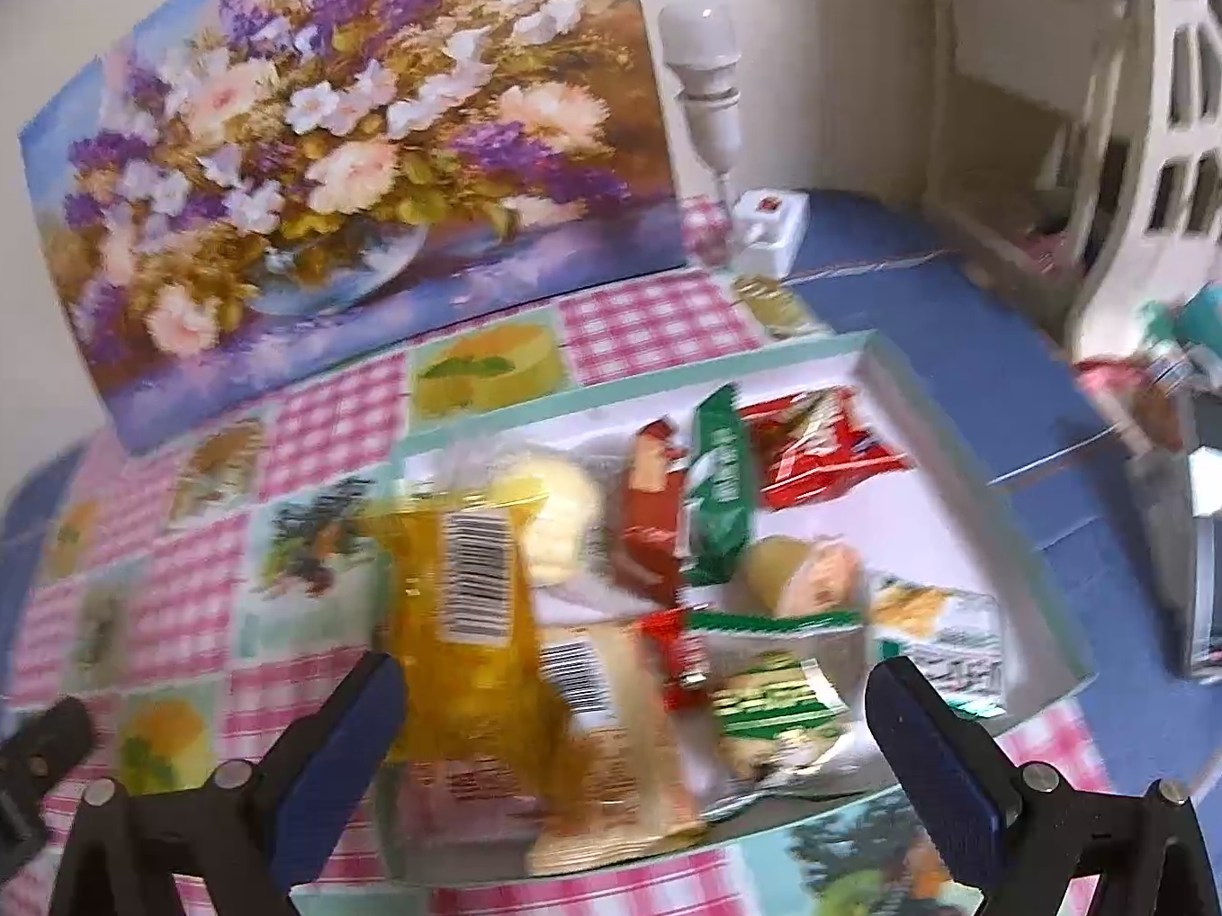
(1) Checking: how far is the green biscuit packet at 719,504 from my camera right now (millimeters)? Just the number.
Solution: 224
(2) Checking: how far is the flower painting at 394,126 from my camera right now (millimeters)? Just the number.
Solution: 318
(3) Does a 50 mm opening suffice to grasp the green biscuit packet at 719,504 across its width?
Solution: yes
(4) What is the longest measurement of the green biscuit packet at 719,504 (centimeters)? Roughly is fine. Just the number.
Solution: 9
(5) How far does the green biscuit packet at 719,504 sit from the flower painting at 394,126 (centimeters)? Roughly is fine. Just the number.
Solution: 36
